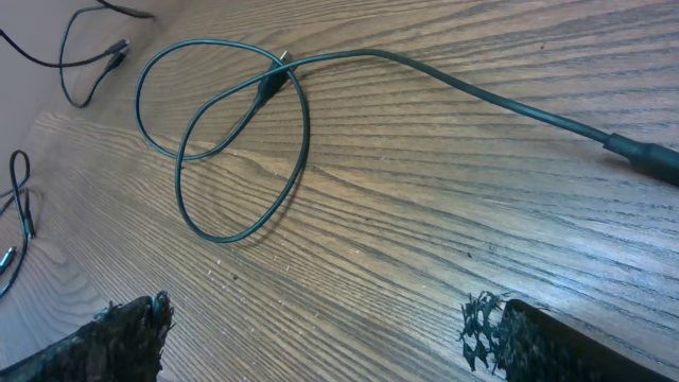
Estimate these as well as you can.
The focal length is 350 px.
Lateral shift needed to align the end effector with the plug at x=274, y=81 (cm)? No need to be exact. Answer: Left: 5cm.
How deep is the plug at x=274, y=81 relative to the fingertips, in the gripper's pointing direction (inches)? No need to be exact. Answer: 8in.
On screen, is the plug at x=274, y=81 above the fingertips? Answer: Yes.
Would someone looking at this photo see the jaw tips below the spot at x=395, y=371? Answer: No.
